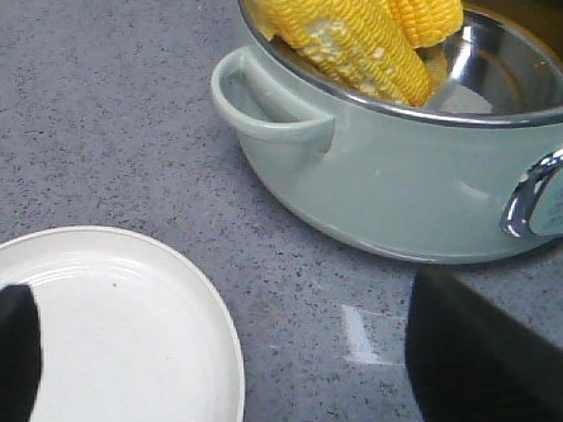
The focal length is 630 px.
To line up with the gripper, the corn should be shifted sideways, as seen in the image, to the left.
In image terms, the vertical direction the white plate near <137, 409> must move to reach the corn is up.
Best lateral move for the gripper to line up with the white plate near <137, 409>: left.
